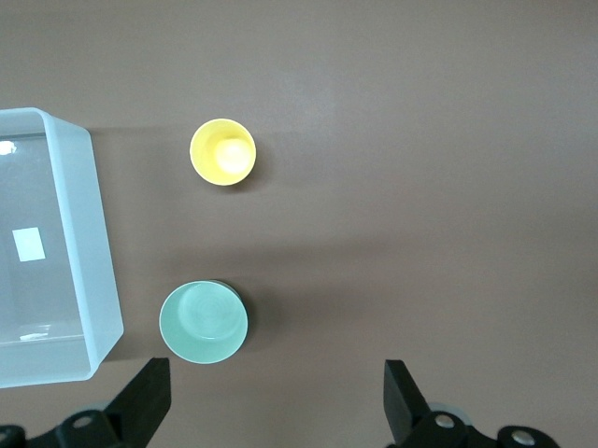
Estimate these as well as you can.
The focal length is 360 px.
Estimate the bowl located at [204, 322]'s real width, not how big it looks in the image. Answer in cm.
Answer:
I'd estimate 11.9 centimetres.
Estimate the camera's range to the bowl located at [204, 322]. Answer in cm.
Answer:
Close to 52.2 centimetres.
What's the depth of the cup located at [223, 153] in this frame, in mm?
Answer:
489 millimetres from the camera.
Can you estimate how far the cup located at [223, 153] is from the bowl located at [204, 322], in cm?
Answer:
About 24.2 centimetres, straight-line.
